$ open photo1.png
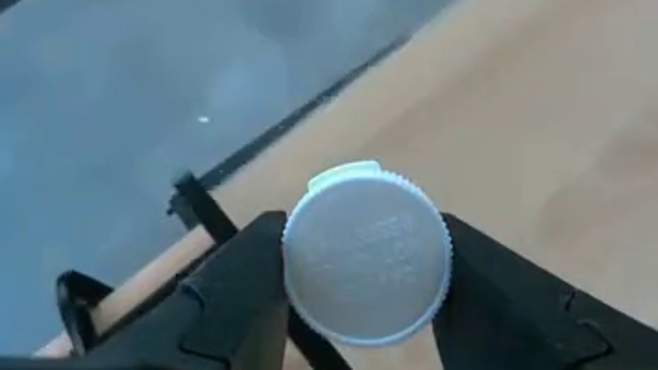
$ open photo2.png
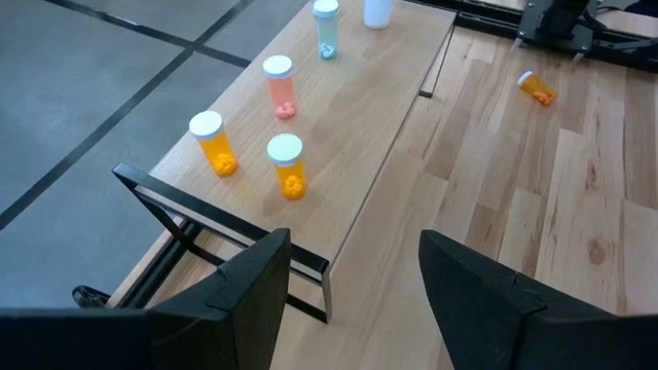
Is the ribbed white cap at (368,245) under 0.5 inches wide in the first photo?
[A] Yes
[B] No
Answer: [B] No
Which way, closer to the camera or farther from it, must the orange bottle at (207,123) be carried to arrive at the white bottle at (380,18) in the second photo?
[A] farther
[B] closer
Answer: [A] farther
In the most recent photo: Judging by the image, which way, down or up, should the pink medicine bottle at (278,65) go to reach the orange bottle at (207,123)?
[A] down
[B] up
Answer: [A] down
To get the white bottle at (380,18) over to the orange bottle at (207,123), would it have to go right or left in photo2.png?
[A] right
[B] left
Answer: [B] left
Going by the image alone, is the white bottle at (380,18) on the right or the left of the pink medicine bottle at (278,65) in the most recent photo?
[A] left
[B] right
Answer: [B] right
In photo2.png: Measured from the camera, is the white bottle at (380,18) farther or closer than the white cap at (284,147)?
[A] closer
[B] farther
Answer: [B] farther
